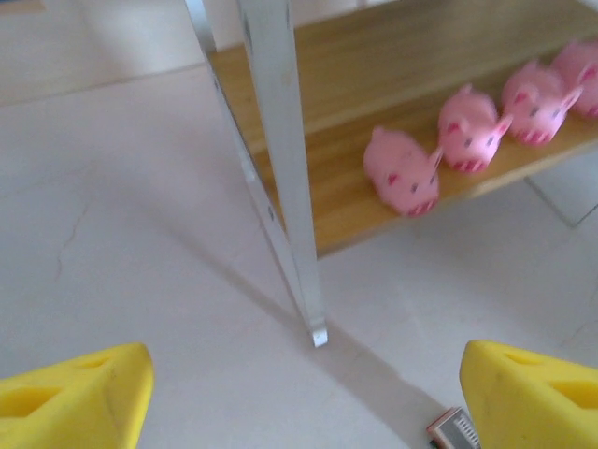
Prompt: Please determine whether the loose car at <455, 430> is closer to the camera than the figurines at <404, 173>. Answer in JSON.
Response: {"result": false}

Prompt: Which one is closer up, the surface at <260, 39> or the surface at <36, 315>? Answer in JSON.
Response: {"result": "surface at <260, 39>"}

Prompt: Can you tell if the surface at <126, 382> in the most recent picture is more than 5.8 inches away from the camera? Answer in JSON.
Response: {"result": false}

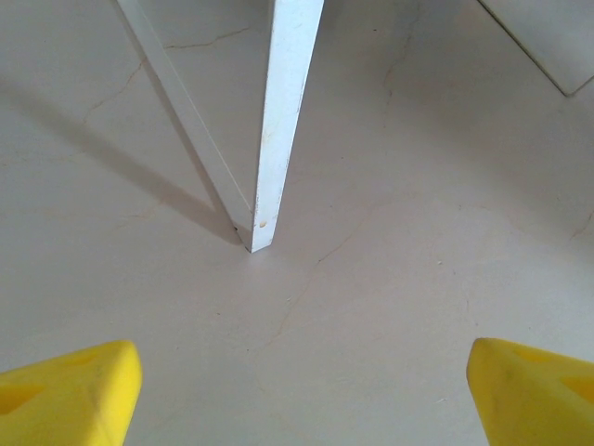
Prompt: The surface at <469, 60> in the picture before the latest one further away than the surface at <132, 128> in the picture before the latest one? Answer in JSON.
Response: {"result": false}

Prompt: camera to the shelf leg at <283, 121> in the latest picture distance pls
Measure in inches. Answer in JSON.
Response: {"result_in": 3.9}

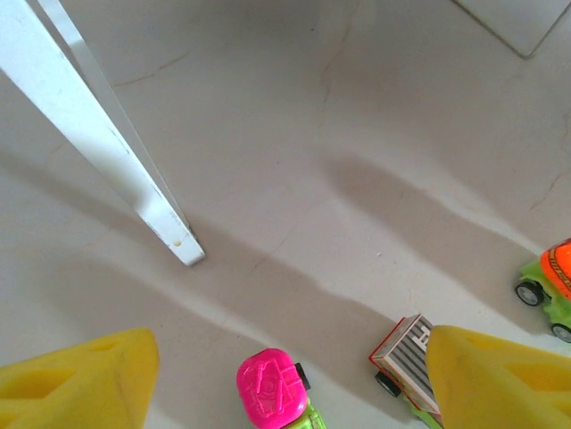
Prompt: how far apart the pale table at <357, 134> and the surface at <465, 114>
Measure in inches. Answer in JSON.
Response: {"result_in": 3.1}

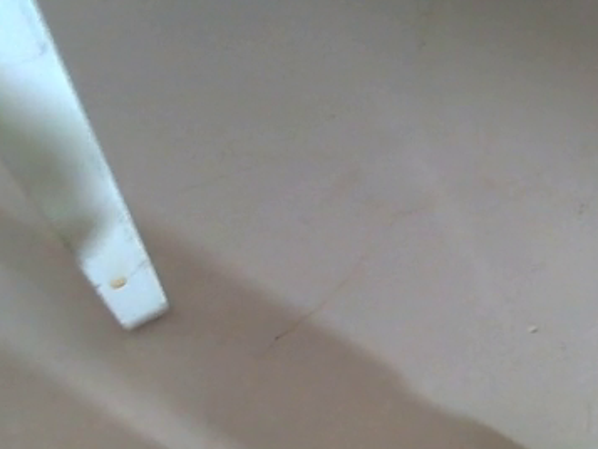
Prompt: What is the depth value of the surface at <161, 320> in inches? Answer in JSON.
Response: {"result_in": 6.6}

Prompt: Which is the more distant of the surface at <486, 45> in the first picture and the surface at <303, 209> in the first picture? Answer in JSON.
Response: {"result": "surface at <486, 45> in the first picture"}

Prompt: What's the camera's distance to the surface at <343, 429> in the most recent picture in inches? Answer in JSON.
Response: {"result_in": 6.3}

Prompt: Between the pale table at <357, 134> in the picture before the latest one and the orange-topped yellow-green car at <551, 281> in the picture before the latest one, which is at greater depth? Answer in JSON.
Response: {"result": "pale table"}

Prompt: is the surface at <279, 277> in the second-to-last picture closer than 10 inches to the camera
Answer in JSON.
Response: {"result": true}

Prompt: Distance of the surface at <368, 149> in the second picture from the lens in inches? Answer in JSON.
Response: {"result_in": 9.0}

